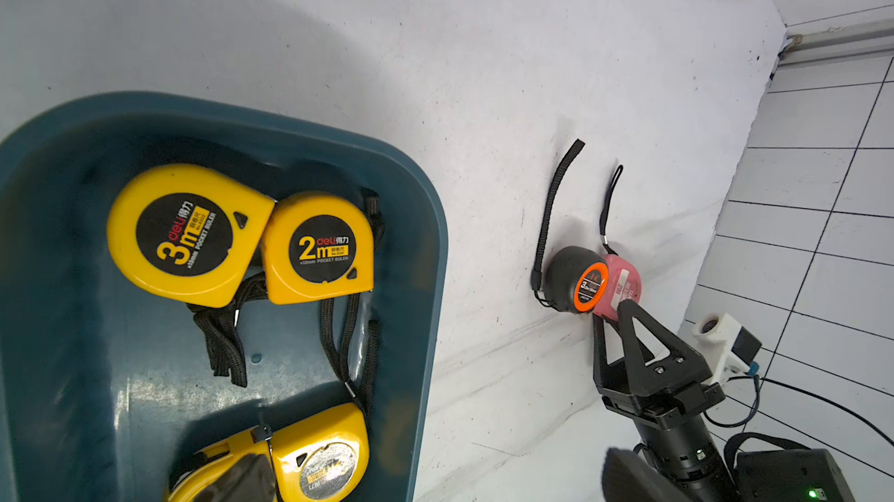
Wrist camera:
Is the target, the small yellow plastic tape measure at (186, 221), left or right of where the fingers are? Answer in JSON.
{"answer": "left"}
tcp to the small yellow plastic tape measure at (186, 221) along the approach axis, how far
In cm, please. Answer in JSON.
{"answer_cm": 7.9}
